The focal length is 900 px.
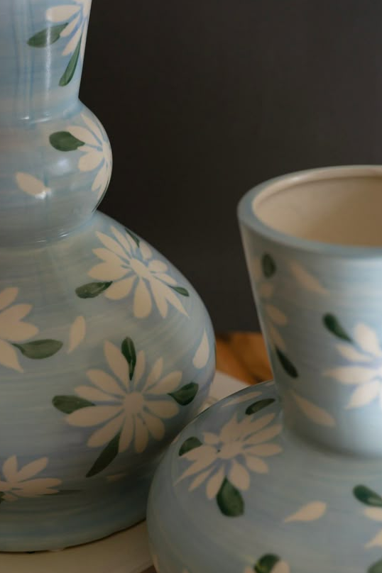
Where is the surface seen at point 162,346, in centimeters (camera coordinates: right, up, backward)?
(-1, -3, -40)

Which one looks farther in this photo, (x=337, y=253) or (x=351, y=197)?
(x=351, y=197)

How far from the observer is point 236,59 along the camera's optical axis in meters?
0.82

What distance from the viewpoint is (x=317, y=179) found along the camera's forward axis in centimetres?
35

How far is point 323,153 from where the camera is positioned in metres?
0.87

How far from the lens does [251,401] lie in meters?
0.36

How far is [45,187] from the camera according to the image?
0.39 metres

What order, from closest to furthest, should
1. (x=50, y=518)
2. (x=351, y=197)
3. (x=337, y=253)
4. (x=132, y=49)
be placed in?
(x=337, y=253) → (x=351, y=197) → (x=50, y=518) → (x=132, y=49)

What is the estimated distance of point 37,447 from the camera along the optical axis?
377mm

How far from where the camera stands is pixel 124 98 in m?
0.82

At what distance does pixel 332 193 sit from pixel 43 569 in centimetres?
21

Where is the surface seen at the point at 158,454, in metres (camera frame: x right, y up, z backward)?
(-0.02, -0.08, -0.43)

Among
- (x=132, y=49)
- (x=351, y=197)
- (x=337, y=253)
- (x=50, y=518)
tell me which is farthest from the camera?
(x=132, y=49)

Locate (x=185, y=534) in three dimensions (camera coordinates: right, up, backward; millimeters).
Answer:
(-2, -88, -317)

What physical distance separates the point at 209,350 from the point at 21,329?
0.33 feet

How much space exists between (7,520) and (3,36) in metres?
0.22

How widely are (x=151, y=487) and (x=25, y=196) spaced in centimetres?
13

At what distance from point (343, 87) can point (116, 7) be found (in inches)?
8.8

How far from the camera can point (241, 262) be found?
2.99 ft

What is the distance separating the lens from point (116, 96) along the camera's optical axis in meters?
0.82

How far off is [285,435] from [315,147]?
1.91 feet

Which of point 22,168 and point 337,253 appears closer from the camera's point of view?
point 337,253

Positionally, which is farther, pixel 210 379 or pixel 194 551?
pixel 210 379
